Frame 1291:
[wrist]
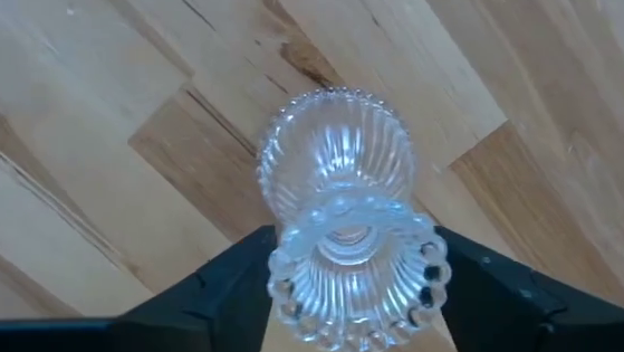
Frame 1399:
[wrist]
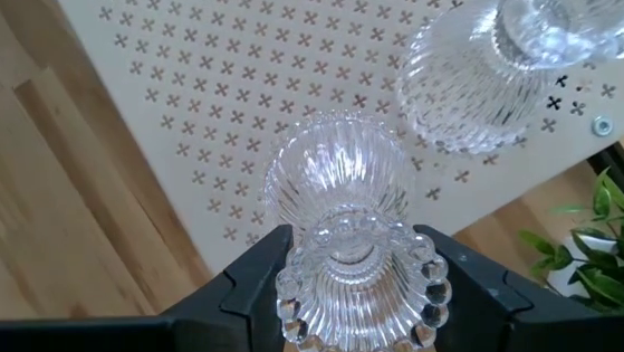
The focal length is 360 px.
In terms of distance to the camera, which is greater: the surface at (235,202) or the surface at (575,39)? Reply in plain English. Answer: I think the surface at (235,202).
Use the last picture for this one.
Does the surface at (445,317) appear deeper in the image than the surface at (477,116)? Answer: No.
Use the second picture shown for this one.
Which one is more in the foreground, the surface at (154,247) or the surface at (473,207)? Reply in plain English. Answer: It looks like the surface at (473,207) is nearer.
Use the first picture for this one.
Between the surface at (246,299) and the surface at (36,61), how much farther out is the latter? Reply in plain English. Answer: My estimate is 0.08 m.
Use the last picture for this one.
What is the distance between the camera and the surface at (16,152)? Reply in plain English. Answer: That's 0.36 m.
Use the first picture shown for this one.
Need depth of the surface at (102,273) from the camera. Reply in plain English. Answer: 0.19 m, roughly.
